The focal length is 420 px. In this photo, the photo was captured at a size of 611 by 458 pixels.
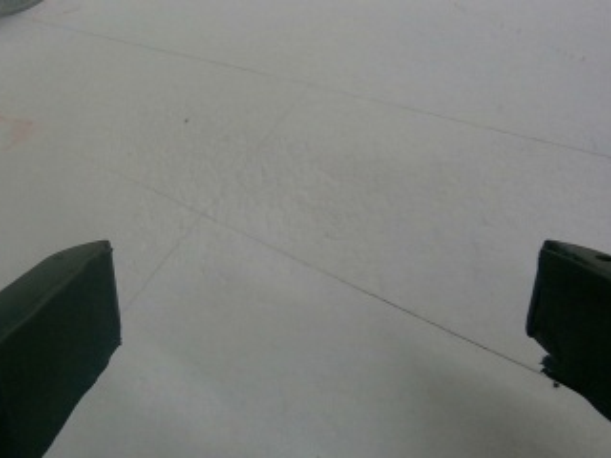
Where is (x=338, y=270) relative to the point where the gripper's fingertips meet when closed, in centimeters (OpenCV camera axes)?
(1.0, 0.9, 4.7)

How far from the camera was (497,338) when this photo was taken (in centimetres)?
13.6

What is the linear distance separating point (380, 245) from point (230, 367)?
72 millimetres

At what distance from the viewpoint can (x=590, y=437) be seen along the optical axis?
11.8 cm

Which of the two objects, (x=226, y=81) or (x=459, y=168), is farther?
(x=226, y=81)

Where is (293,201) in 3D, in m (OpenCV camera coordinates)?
(-0.006, -0.012, 0.182)

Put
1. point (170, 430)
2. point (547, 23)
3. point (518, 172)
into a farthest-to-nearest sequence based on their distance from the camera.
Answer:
1. point (547, 23)
2. point (518, 172)
3. point (170, 430)

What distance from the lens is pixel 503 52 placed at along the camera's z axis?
21.0cm

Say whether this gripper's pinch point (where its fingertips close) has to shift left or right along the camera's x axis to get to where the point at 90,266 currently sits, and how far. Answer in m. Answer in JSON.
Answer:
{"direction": "left", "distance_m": 0.044}

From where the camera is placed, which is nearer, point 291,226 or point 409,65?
point 291,226

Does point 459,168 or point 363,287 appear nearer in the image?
point 363,287

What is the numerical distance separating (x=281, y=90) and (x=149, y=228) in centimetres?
10.2

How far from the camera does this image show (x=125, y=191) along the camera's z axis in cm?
20.3

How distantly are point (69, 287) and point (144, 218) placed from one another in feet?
0.417

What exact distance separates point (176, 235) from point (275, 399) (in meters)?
0.085

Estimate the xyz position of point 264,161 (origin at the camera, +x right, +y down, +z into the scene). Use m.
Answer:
(-0.020, -0.032, 0.198)

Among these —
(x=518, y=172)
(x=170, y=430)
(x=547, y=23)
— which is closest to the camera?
(x=170, y=430)

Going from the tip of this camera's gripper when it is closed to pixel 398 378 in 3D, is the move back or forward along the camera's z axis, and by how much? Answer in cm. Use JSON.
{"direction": "forward", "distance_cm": 2.2}

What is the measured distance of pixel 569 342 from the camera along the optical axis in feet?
0.277

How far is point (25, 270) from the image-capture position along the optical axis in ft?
0.607

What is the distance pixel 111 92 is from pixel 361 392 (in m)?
0.229

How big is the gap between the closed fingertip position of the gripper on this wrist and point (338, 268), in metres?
0.049

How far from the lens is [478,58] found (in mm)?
211

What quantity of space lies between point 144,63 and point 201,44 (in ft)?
0.129

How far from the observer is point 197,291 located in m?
0.165

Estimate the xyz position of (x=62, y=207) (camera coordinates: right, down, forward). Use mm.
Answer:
(-124, -11, 205)

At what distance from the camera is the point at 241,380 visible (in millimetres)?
143
